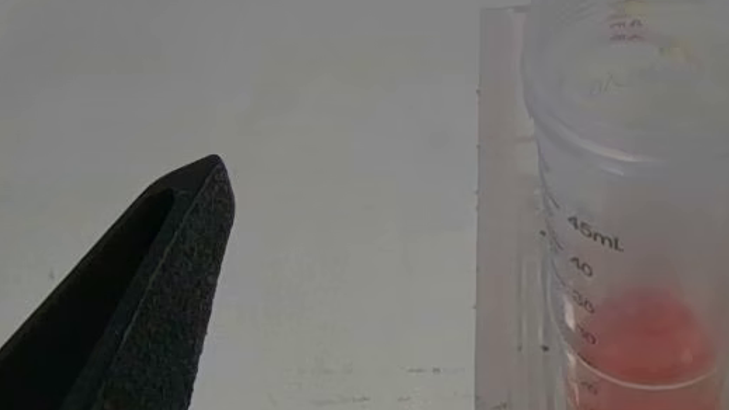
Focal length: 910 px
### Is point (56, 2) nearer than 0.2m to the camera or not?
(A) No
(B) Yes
(A) No

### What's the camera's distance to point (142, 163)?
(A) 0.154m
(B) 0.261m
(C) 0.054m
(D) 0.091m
(B) 0.261m

